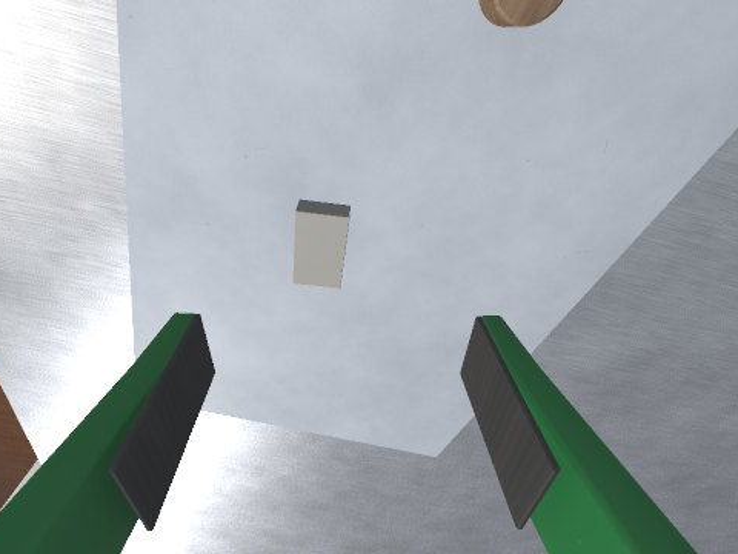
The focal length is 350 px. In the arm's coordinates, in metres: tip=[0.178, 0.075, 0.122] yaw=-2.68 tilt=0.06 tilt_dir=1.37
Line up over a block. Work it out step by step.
Block: pixel (320, 243)
Going straight down, the gripper lands at: (348, 182)
Gap right in the picture ≈ -0.015 m
Gap up in the picture ≈ -0.032 m
Picture right, in the arm's axes = (cos(yaw), sin(yaw)) = (cos(-2.68), sin(-2.68)) = (-0.895, -0.445)
Picture up, in the arm's axes = (-sin(yaw), cos(yaw)) = (0.445, -0.895)
Move = gap right × picture right + gap up × picture up = -0.015 × (-0.895, -0.445) + (-0.032) × (0.445, -0.895) = (-0.001, 0.035) m
Goal = tip + move = (0.178, 0.075) + (-0.001, 0.035) = (0.177, 0.110) m
Length of the move = √((-0.001)² + 0.035²) = 0.035 m
Lined up already (within 0.02 m)? 0.035 ≥ 0.02, so no
